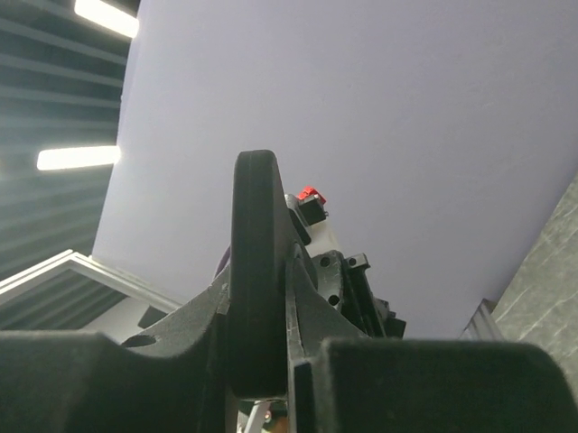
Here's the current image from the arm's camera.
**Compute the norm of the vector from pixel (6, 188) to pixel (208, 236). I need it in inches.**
~80.3 inches.

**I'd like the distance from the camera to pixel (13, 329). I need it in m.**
~2.700 metres.

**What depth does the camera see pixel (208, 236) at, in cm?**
~89.2 centimetres.

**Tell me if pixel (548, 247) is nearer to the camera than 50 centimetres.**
No.

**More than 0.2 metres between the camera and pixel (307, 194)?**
Yes.

